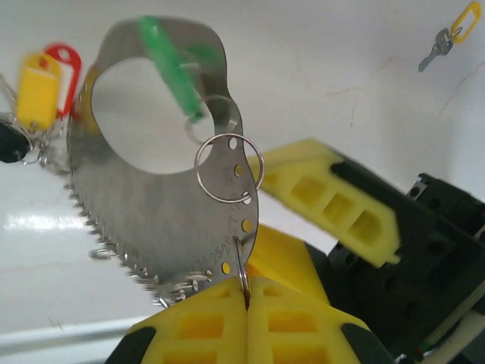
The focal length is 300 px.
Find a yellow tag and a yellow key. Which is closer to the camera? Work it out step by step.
Yellow tag: pixel (468, 18), depth: about 32.2 cm
Yellow key: pixel (41, 76), depth: about 19.0 cm
Compare the depths: 19.0 < 32.2
Closer: yellow key
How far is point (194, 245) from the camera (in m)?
0.116
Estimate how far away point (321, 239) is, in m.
0.322
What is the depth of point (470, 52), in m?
0.336
